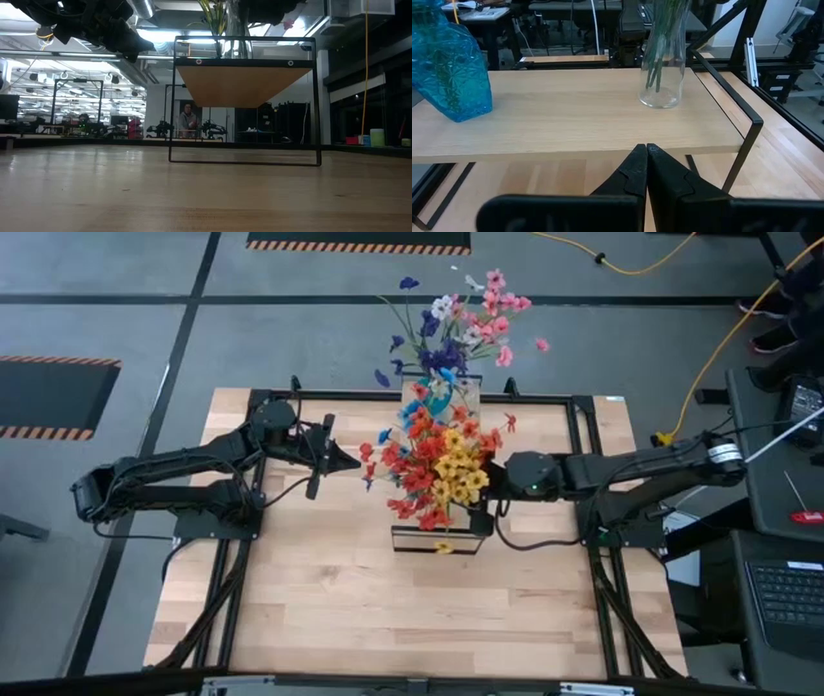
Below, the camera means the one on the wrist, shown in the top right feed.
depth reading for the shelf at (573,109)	10.6 in
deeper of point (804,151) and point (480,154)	point (804,151)
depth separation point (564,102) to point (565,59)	19.2 in
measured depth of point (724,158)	15.9 in
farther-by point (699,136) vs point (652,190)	5.6 in
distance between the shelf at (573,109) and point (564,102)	0.9 in
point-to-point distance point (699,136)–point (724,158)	8.5 in
